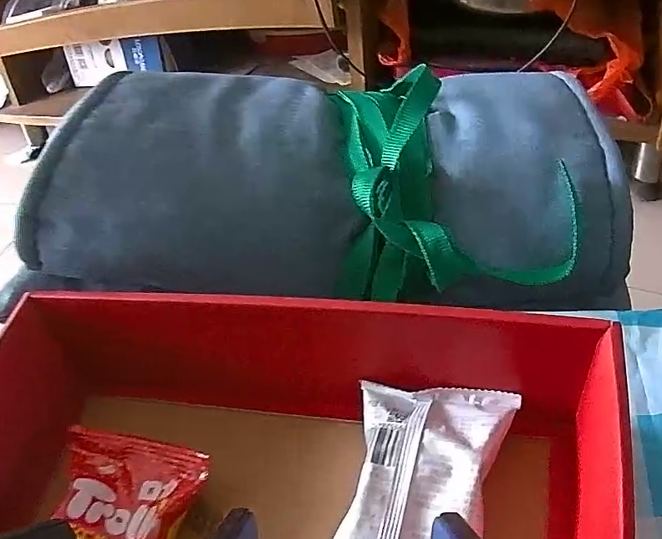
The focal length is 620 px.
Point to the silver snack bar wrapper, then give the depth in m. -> <414, 534>, 0.220 metres
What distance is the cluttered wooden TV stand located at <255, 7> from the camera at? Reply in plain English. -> Roughly 0.753 metres.
